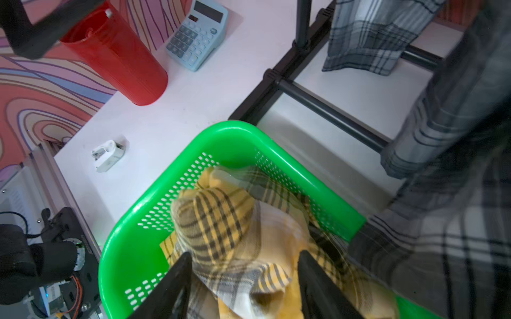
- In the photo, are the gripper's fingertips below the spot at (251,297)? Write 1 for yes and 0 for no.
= 0
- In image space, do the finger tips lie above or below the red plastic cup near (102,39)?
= below
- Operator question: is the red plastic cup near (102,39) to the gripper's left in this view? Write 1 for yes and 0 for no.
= 1
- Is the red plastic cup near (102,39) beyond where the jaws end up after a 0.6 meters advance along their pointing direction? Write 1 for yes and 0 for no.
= 0
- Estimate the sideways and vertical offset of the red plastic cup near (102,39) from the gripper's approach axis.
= left: 0.239 meters and up: 0.121 meters
